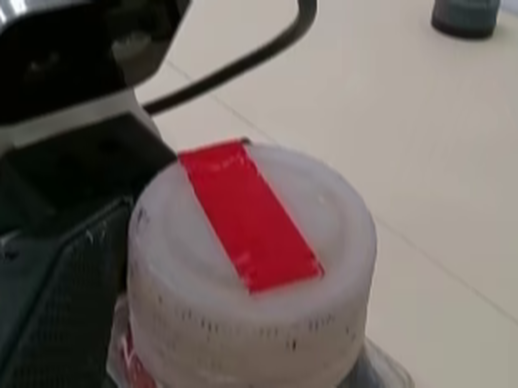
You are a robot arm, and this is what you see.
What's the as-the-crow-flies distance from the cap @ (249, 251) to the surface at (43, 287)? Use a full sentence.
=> From the cap @ (249, 251) to the surface at (43, 287) it is 1.4 in.
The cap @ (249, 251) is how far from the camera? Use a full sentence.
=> The camera's distance to the cap @ (249, 251) comes out to 3.9 in.
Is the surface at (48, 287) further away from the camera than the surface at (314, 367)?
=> No.
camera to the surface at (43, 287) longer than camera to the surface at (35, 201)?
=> No.
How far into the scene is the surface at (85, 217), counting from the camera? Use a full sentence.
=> The camera sees the surface at (85, 217) at a depth of 3.5 in.
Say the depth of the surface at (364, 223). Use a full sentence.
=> The distance from the camera to the surface at (364, 223) is 4.1 in.
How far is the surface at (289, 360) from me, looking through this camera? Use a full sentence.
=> From the lens, the surface at (289, 360) is about 3.8 in away.
